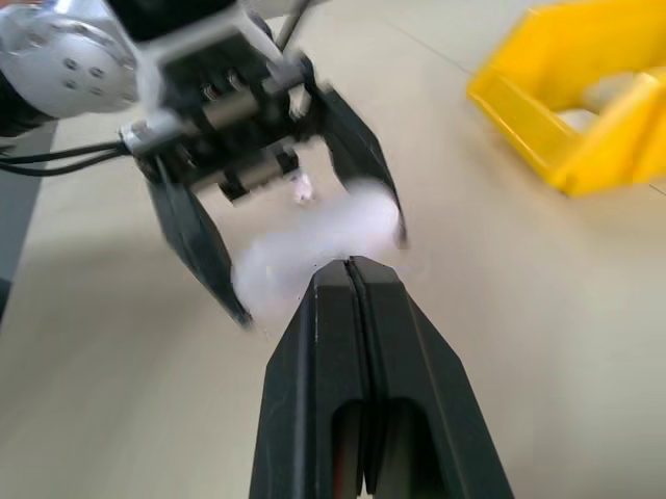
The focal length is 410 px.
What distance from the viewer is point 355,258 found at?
0.095m

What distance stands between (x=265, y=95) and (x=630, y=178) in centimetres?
24.6

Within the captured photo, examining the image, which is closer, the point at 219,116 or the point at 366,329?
the point at 366,329

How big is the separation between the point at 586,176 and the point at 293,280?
0.229 metres

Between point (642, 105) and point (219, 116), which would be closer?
point (219, 116)

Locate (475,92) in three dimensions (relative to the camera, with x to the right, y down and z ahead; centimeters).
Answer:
(11.4, -12.3, 31.6)

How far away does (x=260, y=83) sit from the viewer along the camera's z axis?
151mm

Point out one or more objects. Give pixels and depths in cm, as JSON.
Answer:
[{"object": "case", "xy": [312, 244], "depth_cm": 12.3}]

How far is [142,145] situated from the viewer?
0.455 ft

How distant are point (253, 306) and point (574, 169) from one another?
226mm

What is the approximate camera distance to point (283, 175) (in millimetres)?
182

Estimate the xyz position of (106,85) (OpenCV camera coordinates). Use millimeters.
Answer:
(-119, -89, 218)

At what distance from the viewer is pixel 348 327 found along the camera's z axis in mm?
66

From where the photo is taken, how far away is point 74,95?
0.730 feet

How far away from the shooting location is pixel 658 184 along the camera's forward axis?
0.899 ft

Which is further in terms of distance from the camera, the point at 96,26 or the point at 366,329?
the point at 96,26

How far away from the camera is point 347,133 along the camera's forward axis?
15.4 centimetres

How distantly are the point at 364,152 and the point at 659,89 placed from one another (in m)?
0.173
